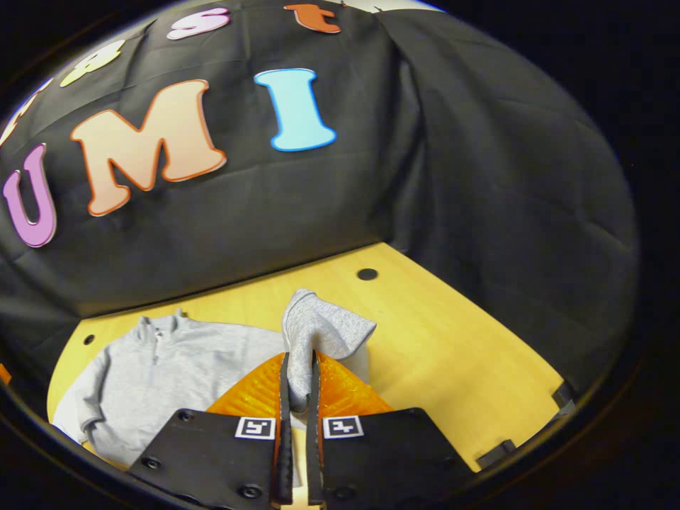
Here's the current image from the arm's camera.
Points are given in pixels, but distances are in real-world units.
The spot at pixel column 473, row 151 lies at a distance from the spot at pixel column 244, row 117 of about 69.8 cm.
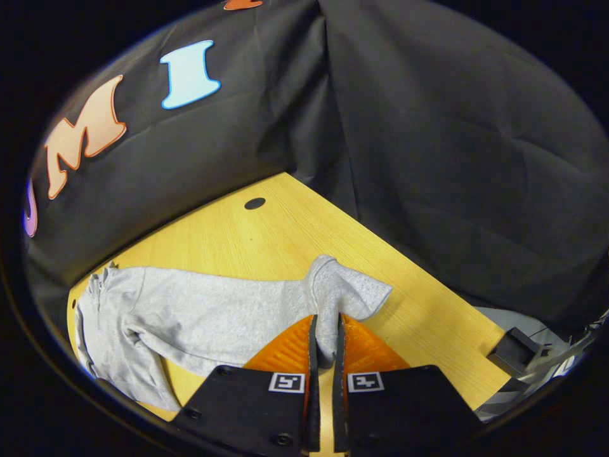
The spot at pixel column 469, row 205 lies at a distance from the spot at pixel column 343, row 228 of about 42.8 cm.
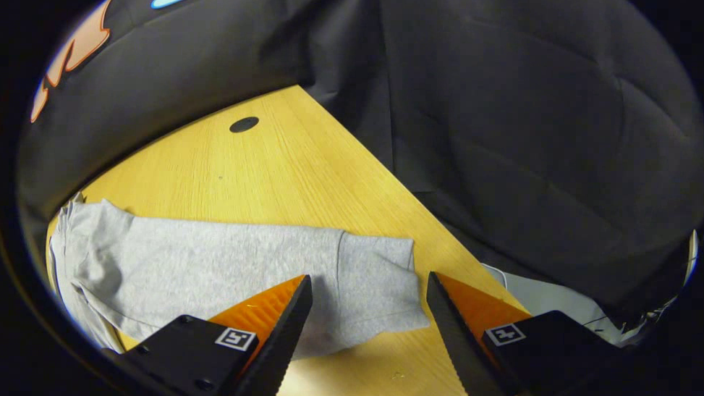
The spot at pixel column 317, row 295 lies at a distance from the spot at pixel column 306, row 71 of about 56.1 cm.
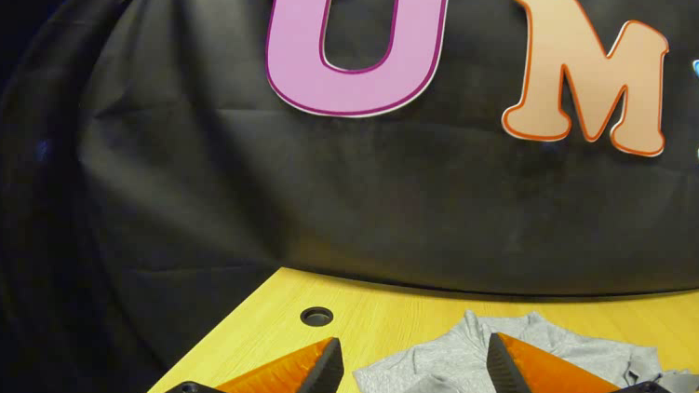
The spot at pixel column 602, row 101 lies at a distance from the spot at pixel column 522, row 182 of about 19.7 cm.
